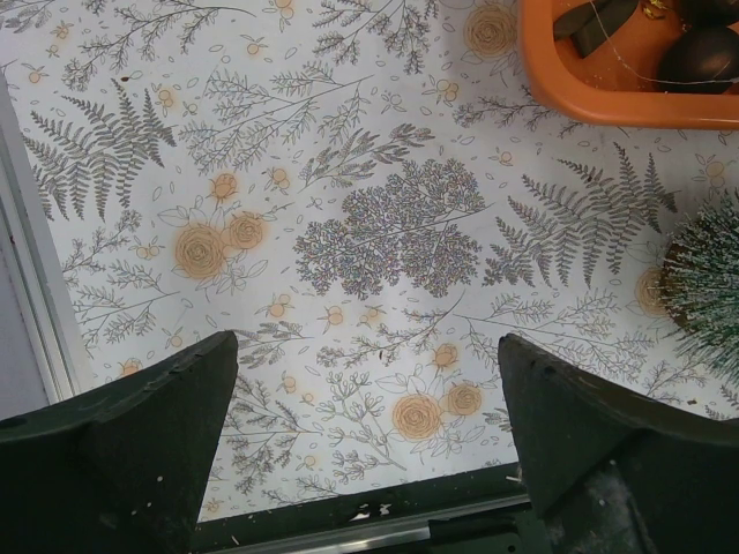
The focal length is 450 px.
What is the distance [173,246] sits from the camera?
0.361 meters

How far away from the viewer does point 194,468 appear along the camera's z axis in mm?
114

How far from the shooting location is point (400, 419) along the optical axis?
0.367 metres

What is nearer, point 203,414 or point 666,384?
point 203,414

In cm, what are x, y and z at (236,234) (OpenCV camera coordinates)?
(-10.7, -3.7, 35.8)

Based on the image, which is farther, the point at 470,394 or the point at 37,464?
the point at 470,394

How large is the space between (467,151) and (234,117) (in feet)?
0.595

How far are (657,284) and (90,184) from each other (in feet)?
1.494

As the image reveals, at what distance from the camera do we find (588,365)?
0.355 metres

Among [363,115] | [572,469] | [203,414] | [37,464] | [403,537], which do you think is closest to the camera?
[37,464]

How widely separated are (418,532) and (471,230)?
25.8 centimetres

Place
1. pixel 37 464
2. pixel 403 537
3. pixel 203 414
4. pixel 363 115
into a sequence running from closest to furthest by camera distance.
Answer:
1. pixel 37 464
2. pixel 203 414
3. pixel 363 115
4. pixel 403 537

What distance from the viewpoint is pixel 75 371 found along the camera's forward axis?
0.379 meters

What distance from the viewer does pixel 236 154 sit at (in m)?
0.351

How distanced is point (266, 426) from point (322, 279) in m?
0.132

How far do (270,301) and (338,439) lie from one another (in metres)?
0.127

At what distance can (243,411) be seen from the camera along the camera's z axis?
37.3 cm

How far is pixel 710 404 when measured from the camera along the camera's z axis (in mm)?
354

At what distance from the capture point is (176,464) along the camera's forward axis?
103 mm

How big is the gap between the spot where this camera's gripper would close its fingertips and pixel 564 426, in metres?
0.069

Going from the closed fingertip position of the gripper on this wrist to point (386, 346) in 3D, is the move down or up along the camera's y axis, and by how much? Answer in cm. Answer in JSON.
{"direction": "down", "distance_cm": 3.3}

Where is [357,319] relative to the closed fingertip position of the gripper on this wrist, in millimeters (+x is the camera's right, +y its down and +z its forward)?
(-9, 11, 211)

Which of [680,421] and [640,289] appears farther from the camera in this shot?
[640,289]

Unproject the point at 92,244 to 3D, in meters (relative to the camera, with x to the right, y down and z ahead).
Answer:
(-0.227, -0.030, 0.364)

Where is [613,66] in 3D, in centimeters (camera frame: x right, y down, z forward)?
(17.6, -15.6, 32.3)

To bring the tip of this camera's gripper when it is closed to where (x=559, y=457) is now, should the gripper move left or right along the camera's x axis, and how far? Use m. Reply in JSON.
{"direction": "right", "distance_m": 0.044}

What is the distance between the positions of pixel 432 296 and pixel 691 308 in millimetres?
183
